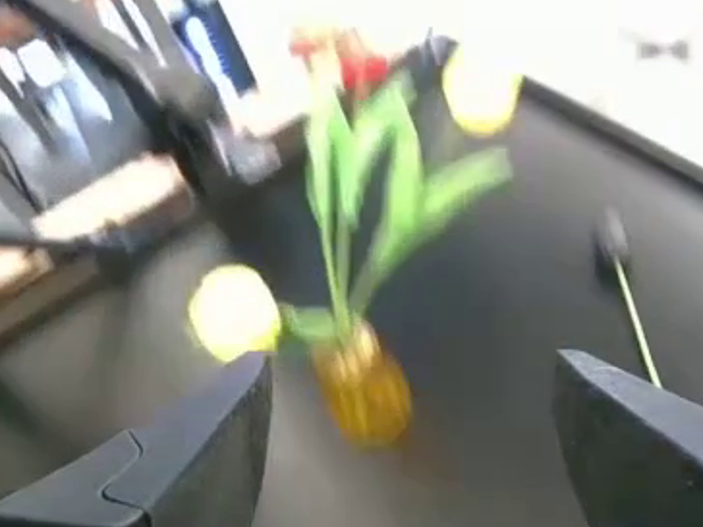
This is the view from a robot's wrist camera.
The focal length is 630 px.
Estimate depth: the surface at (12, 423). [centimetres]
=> Somewhere near 65.7 cm.
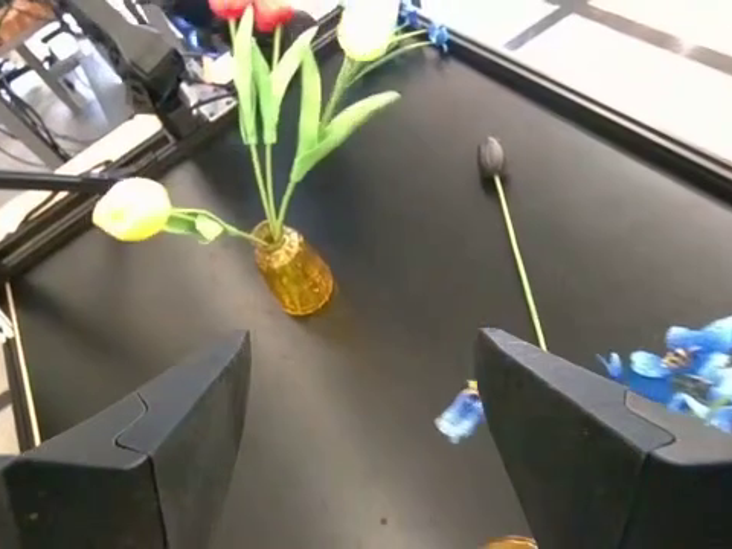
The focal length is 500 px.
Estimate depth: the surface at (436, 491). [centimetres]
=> Somewhere near 42.2 cm.
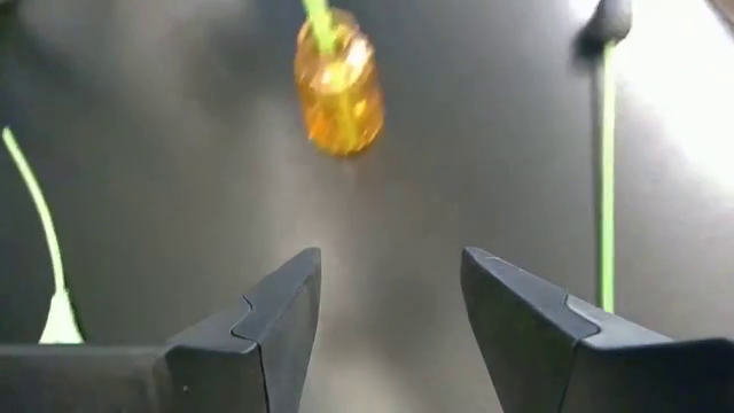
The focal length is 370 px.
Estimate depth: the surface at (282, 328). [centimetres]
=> Somewhere near 6.9 cm.
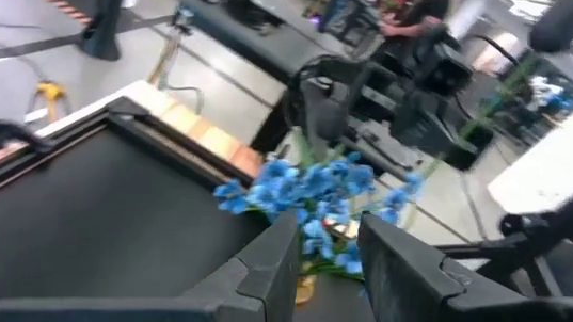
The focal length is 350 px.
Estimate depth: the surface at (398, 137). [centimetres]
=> Somewhere near 38.0 cm.
